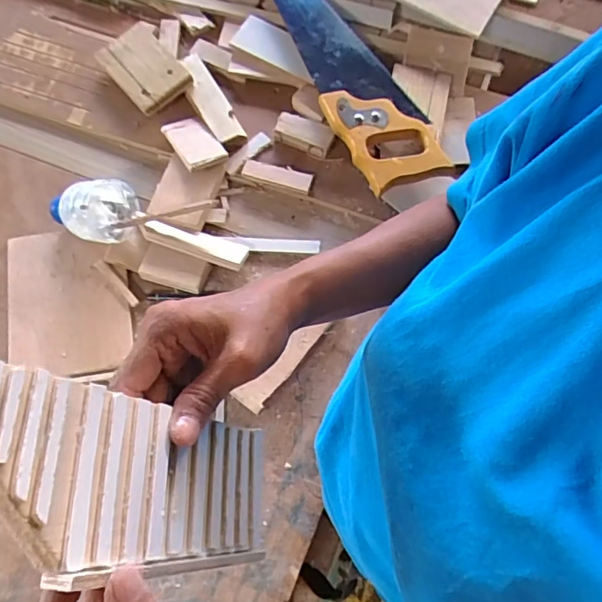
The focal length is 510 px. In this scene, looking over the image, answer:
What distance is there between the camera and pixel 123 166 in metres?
0.641

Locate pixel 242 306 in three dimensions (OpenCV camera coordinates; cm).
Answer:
(-3.0, 0.4, 27.4)

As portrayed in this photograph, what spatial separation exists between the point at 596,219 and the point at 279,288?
6.31 inches

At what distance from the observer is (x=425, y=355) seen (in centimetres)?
28.1

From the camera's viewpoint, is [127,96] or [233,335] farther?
[127,96]

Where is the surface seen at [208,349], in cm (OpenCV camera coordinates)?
(-4.7, 2.6, 26.4)

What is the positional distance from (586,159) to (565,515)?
0.155 m

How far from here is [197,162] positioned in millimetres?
593

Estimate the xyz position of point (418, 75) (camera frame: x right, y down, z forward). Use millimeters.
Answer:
(149, -279, 659)

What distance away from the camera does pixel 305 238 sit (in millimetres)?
595

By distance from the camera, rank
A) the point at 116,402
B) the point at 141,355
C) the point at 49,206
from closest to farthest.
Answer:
the point at 116,402
the point at 141,355
the point at 49,206

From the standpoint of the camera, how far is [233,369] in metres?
0.255

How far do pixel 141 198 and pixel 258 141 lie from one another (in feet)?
0.508

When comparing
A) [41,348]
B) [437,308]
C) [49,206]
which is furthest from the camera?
[49,206]

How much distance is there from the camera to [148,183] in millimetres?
625

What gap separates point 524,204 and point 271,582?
0.402 m

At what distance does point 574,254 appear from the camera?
0.719 feet

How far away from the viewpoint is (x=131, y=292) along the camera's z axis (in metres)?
0.567

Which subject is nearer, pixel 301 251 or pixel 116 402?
pixel 116 402

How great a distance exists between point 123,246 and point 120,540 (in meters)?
0.414

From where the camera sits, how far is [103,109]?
659mm

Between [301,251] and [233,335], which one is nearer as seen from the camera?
[233,335]

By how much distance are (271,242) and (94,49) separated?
364 mm
